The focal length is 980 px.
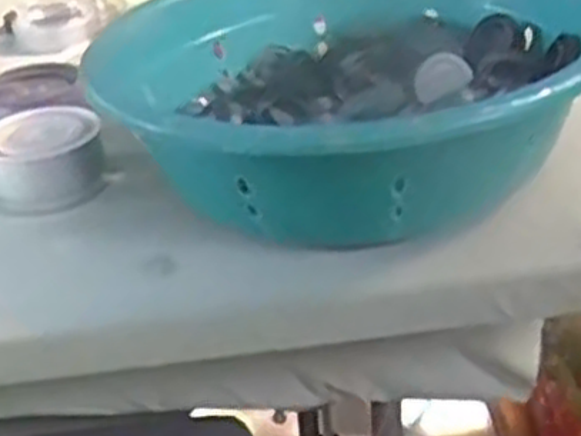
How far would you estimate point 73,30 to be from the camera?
0.771 m

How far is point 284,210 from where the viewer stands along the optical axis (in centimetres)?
44.5

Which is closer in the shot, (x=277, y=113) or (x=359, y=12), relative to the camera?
(x=277, y=113)

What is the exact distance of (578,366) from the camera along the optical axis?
0.828 meters

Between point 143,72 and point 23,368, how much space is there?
184 mm

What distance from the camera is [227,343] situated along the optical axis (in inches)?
17.41

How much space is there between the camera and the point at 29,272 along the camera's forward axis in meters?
0.489

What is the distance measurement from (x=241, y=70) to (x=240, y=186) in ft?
0.574

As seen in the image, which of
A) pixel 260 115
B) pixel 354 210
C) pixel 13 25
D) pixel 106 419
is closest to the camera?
pixel 354 210

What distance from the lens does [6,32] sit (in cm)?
79.3

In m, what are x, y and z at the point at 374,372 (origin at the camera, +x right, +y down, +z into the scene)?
(0.055, 0.101, 0.648)

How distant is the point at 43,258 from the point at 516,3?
300 mm

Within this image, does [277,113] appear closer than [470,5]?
Yes

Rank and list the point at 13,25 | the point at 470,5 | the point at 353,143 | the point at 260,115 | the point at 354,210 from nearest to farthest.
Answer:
the point at 353,143, the point at 354,210, the point at 260,115, the point at 470,5, the point at 13,25

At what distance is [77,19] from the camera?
0.775m

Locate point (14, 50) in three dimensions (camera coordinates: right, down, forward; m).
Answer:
(-0.219, -0.133, 0.780)

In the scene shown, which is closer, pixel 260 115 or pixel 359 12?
pixel 260 115

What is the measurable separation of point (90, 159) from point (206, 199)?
108mm

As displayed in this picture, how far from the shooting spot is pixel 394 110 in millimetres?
484

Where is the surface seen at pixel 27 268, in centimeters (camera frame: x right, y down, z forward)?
(-13.1, 2.5, 49.1)

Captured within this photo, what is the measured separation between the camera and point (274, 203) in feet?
1.448

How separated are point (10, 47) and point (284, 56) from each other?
0.936 ft

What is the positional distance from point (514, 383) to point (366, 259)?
0.233 meters
